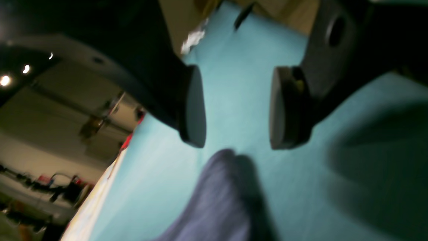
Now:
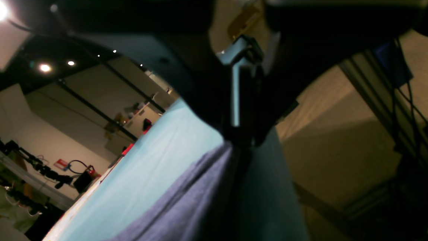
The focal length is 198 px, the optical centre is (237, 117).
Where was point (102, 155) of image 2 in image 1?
[84, 163]
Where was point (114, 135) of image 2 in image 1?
[92, 138]
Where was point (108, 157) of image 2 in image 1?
[92, 164]
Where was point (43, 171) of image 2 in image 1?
[34, 187]
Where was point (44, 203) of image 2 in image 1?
[45, 217]
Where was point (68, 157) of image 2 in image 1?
[49, 172]
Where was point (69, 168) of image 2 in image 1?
[52, 183]
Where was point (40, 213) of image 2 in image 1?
[44, 229]
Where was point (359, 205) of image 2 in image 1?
hidden
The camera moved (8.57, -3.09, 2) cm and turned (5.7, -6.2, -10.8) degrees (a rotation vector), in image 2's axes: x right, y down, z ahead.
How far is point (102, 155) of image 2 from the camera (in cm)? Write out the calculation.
Same point in image 1: (84, 163)
Lens distortion: small
Without the rotation = (84, 163) rotated by (-5.7, 6.2, 10.8) degrees = (106, 154)
Disparity in x = 106 - 102 = 4 px, too small to triangulate
Depth: about 349.9 cm
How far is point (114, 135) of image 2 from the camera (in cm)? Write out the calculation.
Same point in image 1: (92, 138)
Lens distortion: small
Without the rotation = (92, 138) rotated by (-5.7, 6.2, 10.8) degrees = (118, 132)
Disparity in x = 118 - 114 = 4 px, too small to triangulate
Depth: about 372.2 cm
